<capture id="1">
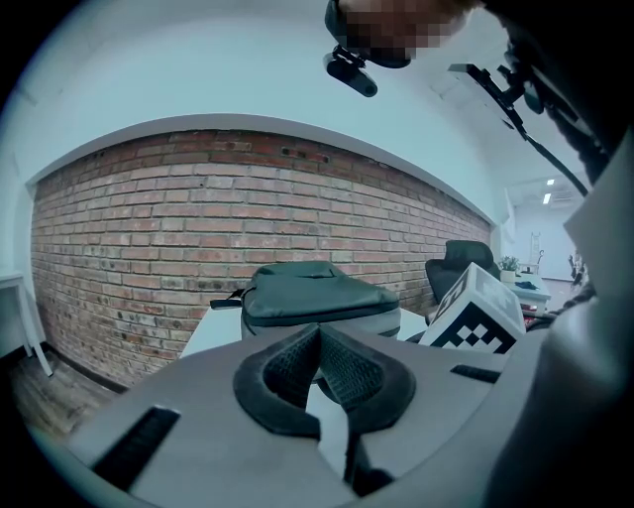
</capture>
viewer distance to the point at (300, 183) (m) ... 0.634
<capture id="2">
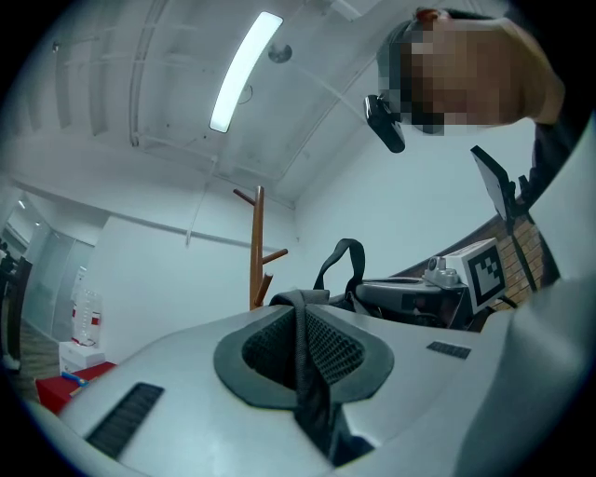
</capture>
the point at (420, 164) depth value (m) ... 0.857
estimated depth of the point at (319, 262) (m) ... 1.669
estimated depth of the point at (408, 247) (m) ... 0.891
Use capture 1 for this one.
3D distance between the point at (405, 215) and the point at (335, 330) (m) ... 0.970
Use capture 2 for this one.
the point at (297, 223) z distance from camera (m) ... 2.265
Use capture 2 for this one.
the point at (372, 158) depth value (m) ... 1.271
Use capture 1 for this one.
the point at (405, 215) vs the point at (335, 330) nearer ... point at (335, 330)
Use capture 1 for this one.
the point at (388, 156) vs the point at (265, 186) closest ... point at (265, 186)
